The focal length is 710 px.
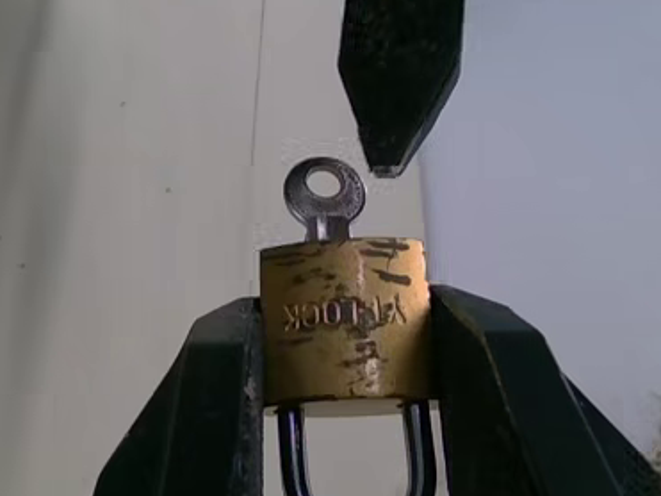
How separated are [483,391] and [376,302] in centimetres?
2.3

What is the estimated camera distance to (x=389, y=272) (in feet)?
0.320

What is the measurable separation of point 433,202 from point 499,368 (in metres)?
0.738

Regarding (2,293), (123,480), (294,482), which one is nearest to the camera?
(123,480)

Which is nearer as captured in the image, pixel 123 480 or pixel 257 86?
pixel 123 480

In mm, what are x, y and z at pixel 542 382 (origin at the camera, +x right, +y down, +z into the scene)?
(22, 14, 74)

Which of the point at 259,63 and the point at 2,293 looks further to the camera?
the point at 259,63

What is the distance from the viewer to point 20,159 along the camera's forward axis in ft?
0.762

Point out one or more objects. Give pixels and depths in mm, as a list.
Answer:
- brass padlock (342,320): 94 mm
- key (321,200): 108 mm

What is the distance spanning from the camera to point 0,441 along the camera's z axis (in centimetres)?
20.1

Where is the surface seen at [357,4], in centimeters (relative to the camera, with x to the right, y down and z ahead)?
(0.5, -5.0, 14.4)

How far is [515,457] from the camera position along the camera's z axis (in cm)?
6.8

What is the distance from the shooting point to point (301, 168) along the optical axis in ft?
0.360

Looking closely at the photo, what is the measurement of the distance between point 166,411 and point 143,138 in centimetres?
21.8

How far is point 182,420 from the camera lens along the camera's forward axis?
0.227 feet

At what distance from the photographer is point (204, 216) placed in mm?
307

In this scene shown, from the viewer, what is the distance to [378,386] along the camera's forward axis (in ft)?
0.297

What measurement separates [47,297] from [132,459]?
0.185 meters
